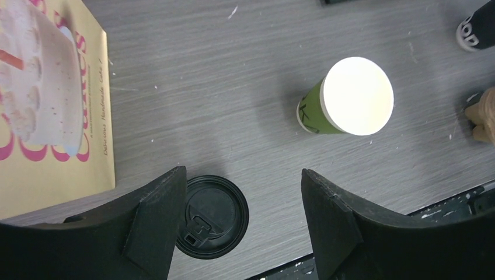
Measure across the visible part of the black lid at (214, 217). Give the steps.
Physical size ≈ 9.2 cm
Opposite edges: (206, 258), (222, 178)
Size in the image = √((222 - 206)² + (258 - 178)²) = 82 px
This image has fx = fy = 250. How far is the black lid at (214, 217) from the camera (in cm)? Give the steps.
Distance from the camera = focal length × physical size / size in the image = 250 × 9.2 / 82 = 28.0 cm
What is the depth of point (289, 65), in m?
0.384
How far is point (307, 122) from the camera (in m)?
0.344
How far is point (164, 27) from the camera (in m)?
0.351
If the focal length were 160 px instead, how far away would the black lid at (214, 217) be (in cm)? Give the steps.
Distance from the camera = focal length × physical size / size in the image = 160 × 9.2 / 82 = 18.0 cm
